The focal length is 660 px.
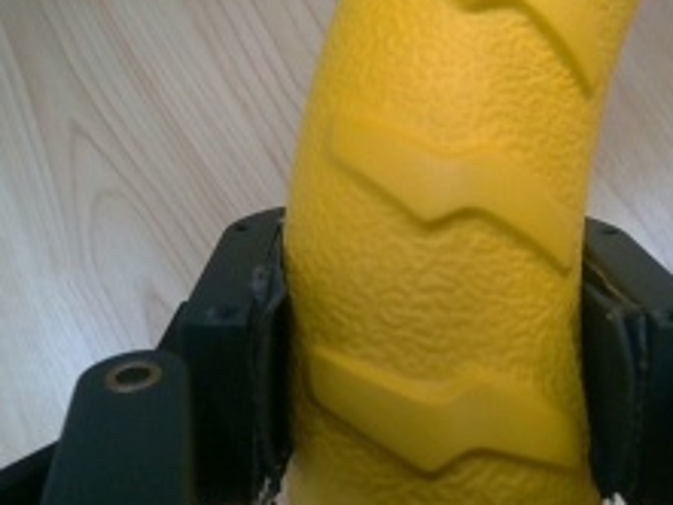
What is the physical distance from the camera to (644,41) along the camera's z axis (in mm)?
192

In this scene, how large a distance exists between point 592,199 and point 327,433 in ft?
0.44

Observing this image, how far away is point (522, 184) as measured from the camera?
7.1cm

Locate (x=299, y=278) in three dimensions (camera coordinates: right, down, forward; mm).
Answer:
(-4, 3, 80)

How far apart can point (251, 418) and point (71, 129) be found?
0.19 metres

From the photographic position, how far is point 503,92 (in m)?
0.07

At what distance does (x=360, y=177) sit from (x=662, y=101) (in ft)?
0.49

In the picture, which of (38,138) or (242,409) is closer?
(242,409)

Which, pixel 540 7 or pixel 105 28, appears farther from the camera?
pixel 105 28

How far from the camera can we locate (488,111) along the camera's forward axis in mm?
70

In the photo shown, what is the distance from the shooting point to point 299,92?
0.714ft

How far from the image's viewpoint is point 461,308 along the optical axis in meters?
0.07

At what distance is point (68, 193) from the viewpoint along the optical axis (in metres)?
0.23

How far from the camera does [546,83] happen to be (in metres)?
0.07

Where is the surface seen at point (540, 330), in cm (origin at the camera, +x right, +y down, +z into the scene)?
(2.3, 0.9, 7.3)

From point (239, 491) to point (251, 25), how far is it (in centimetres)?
18.7

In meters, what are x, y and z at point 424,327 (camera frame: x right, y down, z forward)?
(0.010, 0.008, 0.072)

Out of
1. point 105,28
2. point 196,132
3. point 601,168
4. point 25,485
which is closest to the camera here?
point 25,485

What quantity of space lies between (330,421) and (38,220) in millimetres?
188

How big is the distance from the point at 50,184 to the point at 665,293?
213 mm

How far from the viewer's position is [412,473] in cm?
7.3

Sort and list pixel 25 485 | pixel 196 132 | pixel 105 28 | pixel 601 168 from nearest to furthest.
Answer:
pixel 25 485, pixel 601 168, pixel 196 132, pixel 105 28
